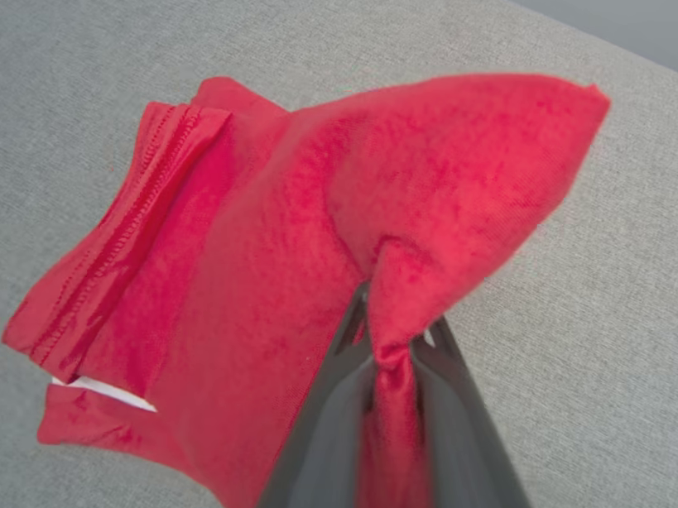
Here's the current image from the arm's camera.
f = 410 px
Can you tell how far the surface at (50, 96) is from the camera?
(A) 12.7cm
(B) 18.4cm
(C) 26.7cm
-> (C)
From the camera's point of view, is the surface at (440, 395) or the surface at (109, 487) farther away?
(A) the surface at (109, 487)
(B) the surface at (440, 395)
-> (A)
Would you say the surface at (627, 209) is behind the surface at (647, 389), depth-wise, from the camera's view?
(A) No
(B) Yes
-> (B)
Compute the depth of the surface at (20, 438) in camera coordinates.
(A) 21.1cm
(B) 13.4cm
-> (A)
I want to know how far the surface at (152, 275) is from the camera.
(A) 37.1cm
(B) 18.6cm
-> (B)
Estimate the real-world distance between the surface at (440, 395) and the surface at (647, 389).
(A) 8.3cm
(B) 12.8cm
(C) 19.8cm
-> (C)
